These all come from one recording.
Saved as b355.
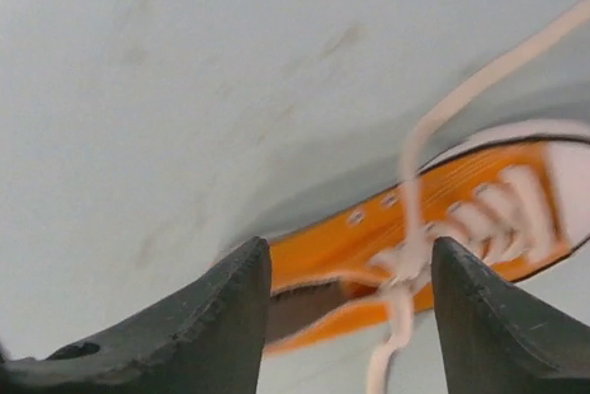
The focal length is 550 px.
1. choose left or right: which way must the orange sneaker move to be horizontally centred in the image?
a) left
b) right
a) left
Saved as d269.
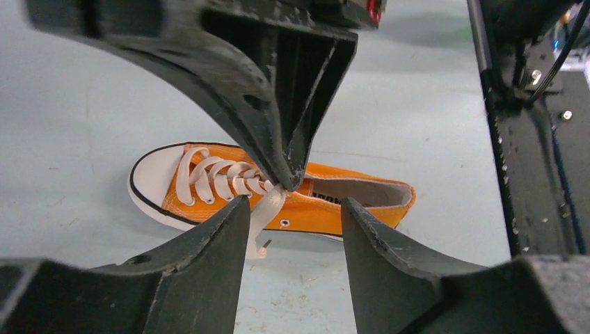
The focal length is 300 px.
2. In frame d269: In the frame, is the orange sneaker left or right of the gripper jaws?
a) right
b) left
b) left
